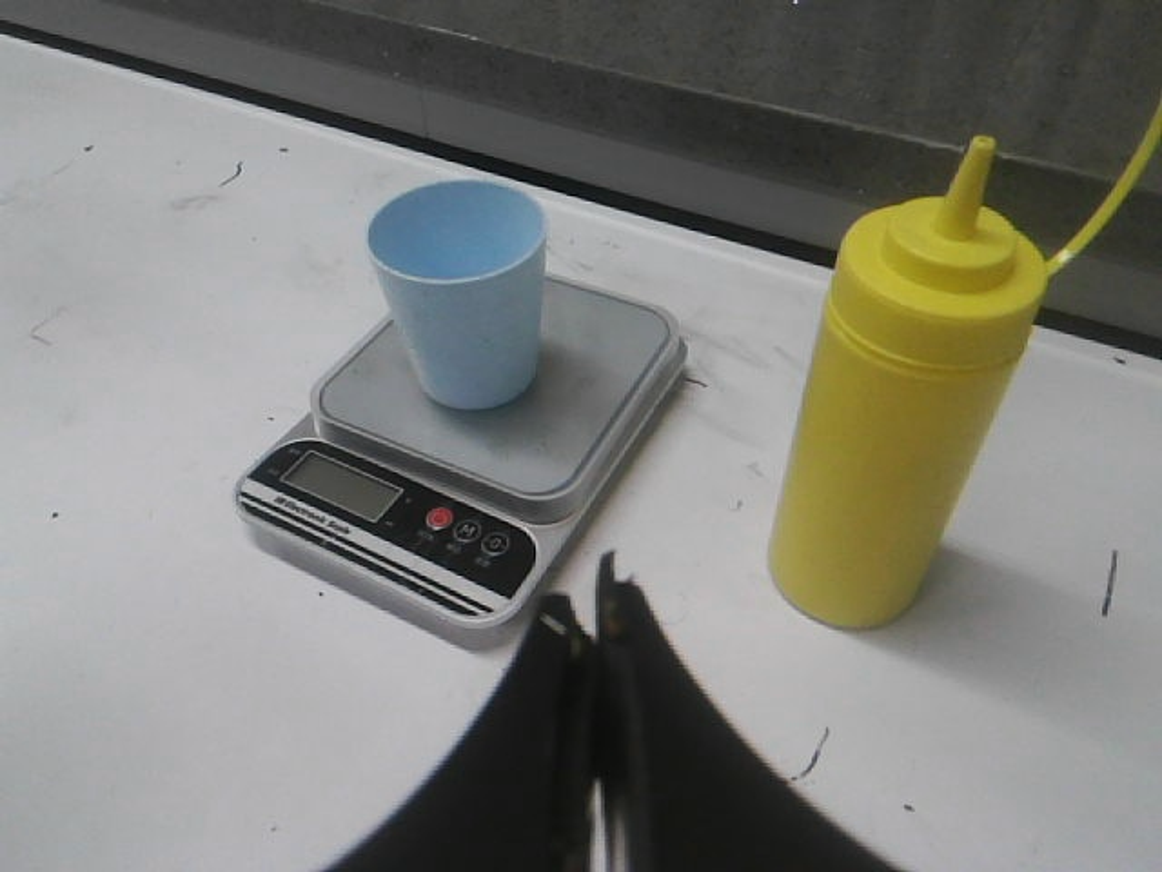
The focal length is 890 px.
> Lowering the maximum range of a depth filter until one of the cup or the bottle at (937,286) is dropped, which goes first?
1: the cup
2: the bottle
1
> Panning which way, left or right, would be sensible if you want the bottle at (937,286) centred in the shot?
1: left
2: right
2
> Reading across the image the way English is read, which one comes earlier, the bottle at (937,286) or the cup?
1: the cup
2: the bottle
1
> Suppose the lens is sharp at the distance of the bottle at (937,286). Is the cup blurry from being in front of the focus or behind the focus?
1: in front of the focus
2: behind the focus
2
